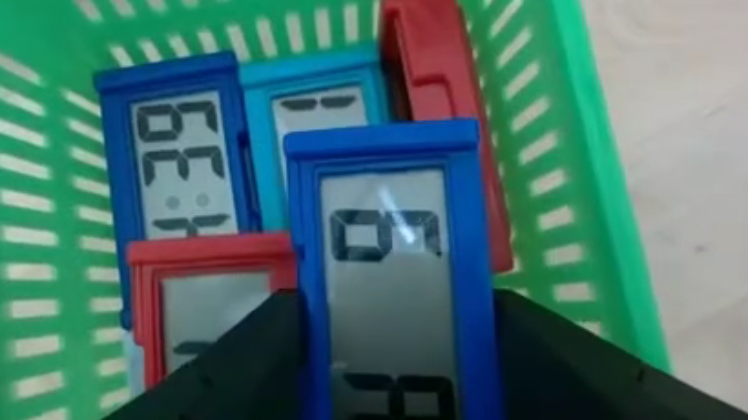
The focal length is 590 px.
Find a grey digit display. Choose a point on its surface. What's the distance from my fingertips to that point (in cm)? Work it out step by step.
Where the fingertips would meet: pixel (393, 311), depth ≈ 11.0 cm
Grey digit display: pixel (384, 209), depth ≈ 10.1 cm
Ahead = object depth - fingertip depth = 10.1 - 11.0 = -0.9 cm
Right of the fingertips ≈ -0.2 cm
Down from the fingertips ≈ -1.9 cm
Straight-line distance = √(ahead² + right² + down²) = √((-0.9)² + (-0.2)² + (-1.9)²) = 2.1 cm
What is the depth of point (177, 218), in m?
0.132
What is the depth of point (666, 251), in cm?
14.8
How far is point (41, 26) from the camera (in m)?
0.122
